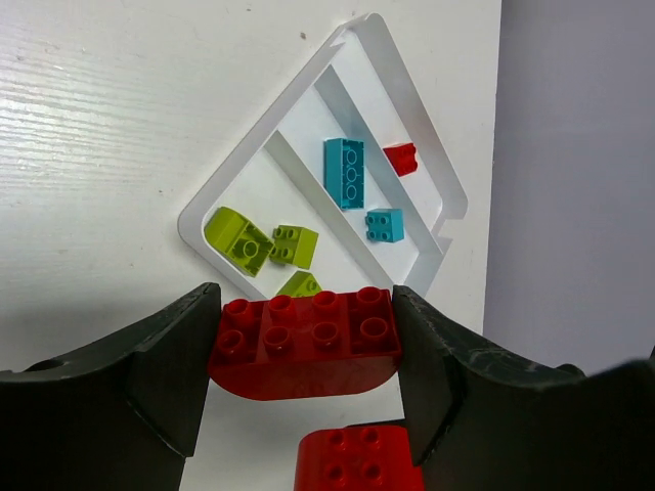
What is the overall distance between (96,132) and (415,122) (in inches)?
12.49

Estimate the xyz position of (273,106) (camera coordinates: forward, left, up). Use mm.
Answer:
(323, 37, 115)

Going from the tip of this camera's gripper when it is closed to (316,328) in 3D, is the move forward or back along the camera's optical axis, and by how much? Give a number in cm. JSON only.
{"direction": "back", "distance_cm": 2.2}

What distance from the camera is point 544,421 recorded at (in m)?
0.054

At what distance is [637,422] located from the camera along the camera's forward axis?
0.043 metres

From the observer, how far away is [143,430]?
7.8cm

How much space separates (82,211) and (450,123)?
1.462 ft

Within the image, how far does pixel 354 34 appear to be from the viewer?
0.385 m

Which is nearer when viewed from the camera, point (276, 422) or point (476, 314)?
point (276, 422)

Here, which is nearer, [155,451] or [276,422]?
[155,451]

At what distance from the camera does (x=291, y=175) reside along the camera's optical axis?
34.2 cm

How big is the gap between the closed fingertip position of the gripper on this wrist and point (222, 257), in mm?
141

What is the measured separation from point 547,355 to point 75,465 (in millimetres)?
713

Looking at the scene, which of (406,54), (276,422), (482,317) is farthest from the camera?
(482,317)

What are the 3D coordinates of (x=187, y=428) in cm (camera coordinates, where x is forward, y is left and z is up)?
(10.7, 3.6, -4.8)

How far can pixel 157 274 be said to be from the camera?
0.919 ft

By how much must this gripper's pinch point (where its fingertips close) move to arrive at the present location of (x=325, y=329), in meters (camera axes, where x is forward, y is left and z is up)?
(-0.020, -0.007, -0.009)

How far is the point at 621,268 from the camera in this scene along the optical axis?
0.558 metres

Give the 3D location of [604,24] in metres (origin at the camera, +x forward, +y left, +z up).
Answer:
(0.554, -0.396, 0.314)

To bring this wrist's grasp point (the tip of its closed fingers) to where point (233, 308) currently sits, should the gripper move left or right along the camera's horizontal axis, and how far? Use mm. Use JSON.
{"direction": "left", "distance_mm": 26}

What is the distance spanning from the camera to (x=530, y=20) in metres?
0.618

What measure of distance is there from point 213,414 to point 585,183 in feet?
1.927

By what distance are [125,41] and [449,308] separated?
491mm

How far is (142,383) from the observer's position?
7.7 cm

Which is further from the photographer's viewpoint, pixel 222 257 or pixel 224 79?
pixel 224 79

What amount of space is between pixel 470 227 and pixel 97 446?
23.10 inches

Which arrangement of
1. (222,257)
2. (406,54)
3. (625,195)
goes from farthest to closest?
(625,195) > (406,54) > (222,257)
